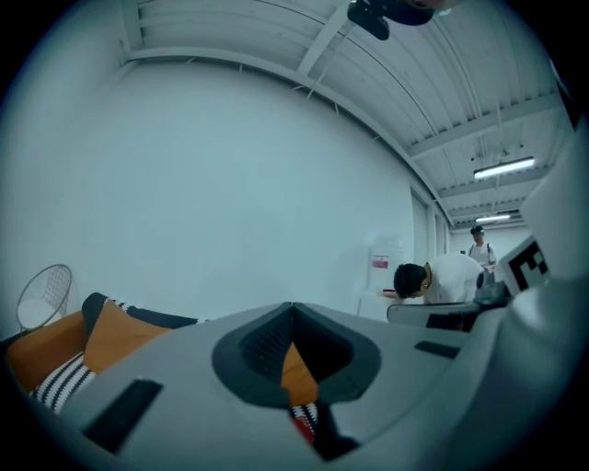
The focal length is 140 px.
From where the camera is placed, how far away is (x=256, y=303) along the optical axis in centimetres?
75.2

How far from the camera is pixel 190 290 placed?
617 millimetres

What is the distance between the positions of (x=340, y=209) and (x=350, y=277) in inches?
21.99

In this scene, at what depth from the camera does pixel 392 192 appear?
59.01 inches

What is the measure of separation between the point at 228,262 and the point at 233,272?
6.2 cm

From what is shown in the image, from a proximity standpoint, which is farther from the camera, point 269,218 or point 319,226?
point 319,226

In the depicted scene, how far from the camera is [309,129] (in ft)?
3.39

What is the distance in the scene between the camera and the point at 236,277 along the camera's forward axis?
2.383 ft

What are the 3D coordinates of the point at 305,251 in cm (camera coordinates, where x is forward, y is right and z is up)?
(91.2, 7.3, -10.3)

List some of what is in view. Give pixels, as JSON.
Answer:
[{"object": "red book", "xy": [303, 427]}]

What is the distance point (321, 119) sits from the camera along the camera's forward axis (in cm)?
111.2

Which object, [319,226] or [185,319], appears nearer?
[185,319]

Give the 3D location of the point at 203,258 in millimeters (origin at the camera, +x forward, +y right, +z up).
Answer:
(665, -482, -118)

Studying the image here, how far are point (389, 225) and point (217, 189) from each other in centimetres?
166.2

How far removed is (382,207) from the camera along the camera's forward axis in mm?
1353

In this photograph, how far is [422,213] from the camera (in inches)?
92.67

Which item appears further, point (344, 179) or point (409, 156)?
point (409, 156)

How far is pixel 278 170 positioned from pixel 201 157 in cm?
49.8
